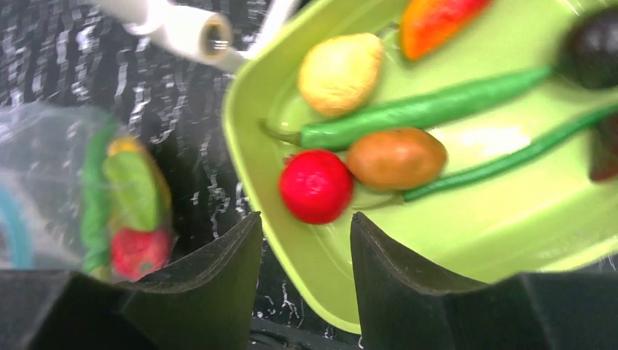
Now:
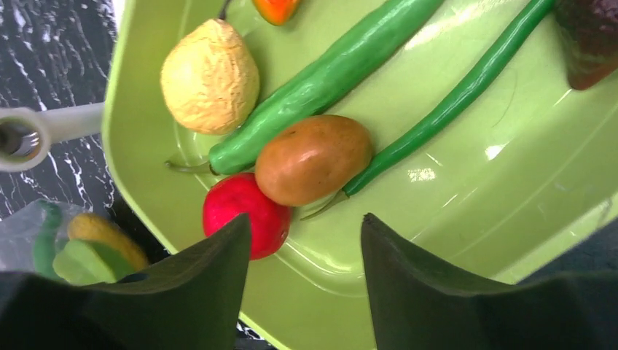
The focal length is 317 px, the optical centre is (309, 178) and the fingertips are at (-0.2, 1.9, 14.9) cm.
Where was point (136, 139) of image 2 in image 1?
[253, 90]
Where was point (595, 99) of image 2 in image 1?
[599, 192]
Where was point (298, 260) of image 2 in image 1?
[329, 243]
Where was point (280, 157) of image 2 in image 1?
[387, 144]
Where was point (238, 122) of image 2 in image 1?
[347, 112]
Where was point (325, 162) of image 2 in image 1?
[419, 159]
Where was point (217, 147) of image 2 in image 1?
[314, 125]
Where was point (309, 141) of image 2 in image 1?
[413, 140]
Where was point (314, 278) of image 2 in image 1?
[339, 263]
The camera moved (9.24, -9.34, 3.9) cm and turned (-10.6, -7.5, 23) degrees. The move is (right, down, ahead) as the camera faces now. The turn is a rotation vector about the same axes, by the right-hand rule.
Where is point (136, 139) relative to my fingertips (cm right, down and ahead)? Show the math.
Match in image 1: (253, 90)
Lens distortion: small
Corrected for the turn = (253, 90) rotated by (10.6, 7.5, -23) degrees = (249, 50)
Parallax in x = 249 - 136 = 113 px
Pixels from centre = 249 - 309 = -60 px
Depth = (focal length × move right - pixels from centre × move ahead) / parallax = (317 × 9.24 - (-60) × 3.9) / 113 = (2929.08 - (-234)) / 113 = 3163.08 / 113 = 28.0 cm
Right of the camera = (x - centre x) × depth / focal length = (136 - 309) × 28.0 / 317 = -15.3 cm
Down from the camera = (y - centre y) × depth / focal length = (139 - 178) × 28.0 / 317 = -3.4 cm
From the fingertips = (right, down, depth) - fingertips = (-15.3, -3.4, 28.0) - (-0.2, 1.9, 14.9) = (-15.1, -5.3, 13.1) cm
Is that point where the fingertips would close? no
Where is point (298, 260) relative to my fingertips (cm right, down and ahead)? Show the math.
Match in image 1: (329, 243)
Lens distortion: small
Corrected for the turn = (329, 243) rotated by (10.6, 7.5, -23) degrees = (382, 164)
Parallax in y = 164 - 260 = -96 px
Pixels from centre = 164 - 178 = -14 px
Depth = (focal length × move down - pixels from centre × move ahead) / parallax = (317 × (-9.34) - (-14) × 3.9) / (-96) = (-2960.78 - (-54.6)) / (-96) = -2906.18 / (-96) = 30.3 cm
Right of the camera = (x - centre x) × depth / focal length = (298 - 309) × 30.3 / 317 = -1.1 cm
Down from the camera = (y - centre y) × depth / focal length = (260 - 178) × 30.3 / 317 = 7.8 cm
From the fingertips = (right, down, depth) - fingertips = (-1.1, 7.8, 30.3) - (-0.2, 1.9, 14.9) = (-0.9, 5.9, 15.4) cm
Is that point where the fingertips would close? no
